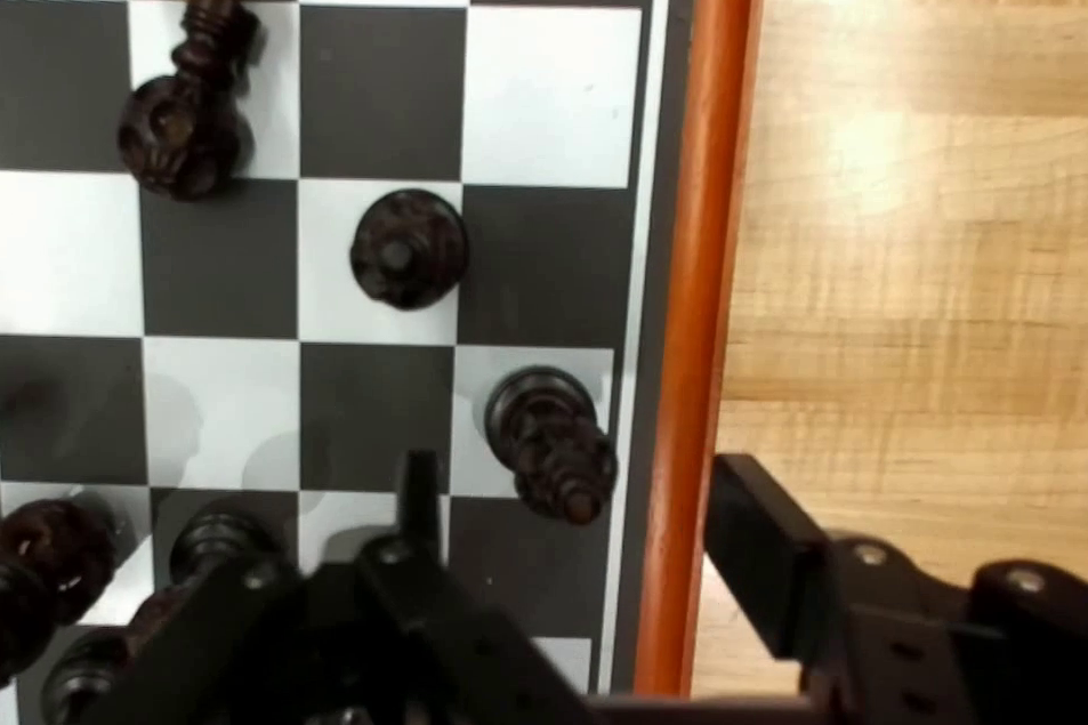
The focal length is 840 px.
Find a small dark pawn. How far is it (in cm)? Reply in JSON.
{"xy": [409, 249], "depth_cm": 14.2}
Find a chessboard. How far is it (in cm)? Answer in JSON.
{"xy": [185, 357], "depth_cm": 21.3}
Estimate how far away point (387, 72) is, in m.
0.20
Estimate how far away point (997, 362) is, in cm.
22.6
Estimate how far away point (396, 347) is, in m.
0.21
